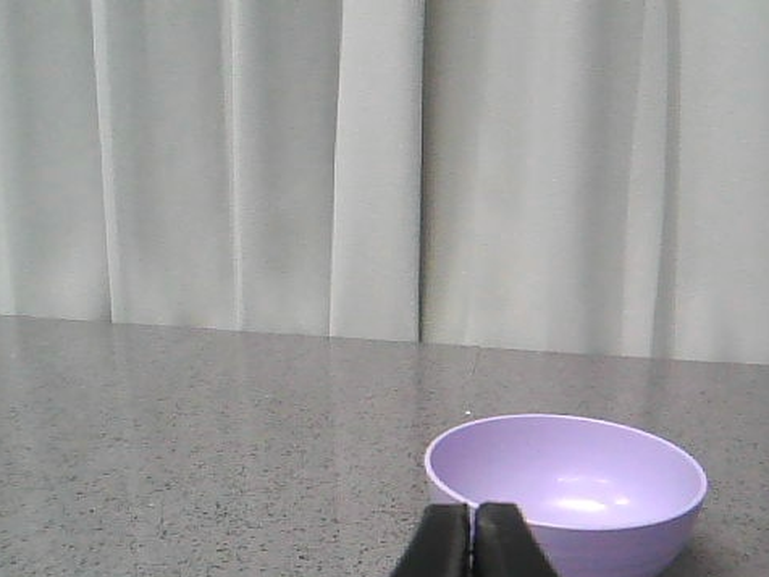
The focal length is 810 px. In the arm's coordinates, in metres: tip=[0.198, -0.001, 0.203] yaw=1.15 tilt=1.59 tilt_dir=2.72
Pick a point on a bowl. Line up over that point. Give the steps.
Bowl: at (567, 501)
Spot straight below the gripper: below the picture
Offset right in the picture ≈ 0.055 m
Offset up in the picture ≈ 0.278 m
Picture right, in the arm's axes = (cos(yaw), sin(yaw)) = (cos(1.15), sin(1.15)) = (0.408, 0.913)
Picture up, in the arm's axes = (-sin(yaw), cos(yaw)) = (-0.913, 0.408)
Move = offset right × picture right + offset up × picture up = 0.055 × (0.408, 0.913) + 0.278 × (-0.913, 0.408) = (-0.231, 0.164) m
New position = tip + move = (0.198, -0.001) + (-0.231, 0.164) = (-0.033, 0.163) m
Length of the move = √((-0.231)² + 0.164²) = 0.283 m
Lined up before the move (within 0.02 m)? 0.283 ≥ 0.02, so no
